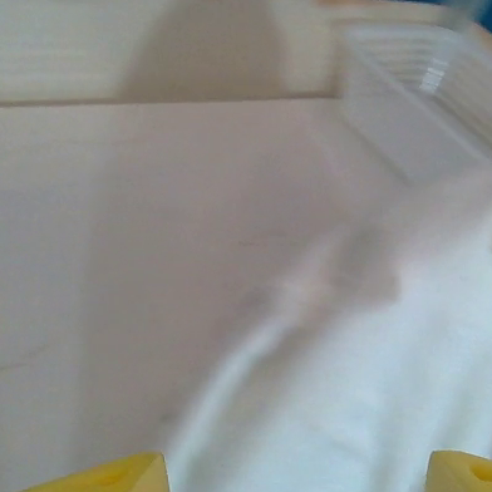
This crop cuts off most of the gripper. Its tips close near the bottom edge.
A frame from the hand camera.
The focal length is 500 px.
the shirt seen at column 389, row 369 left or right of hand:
Right
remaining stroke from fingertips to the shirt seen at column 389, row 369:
0.061 meters
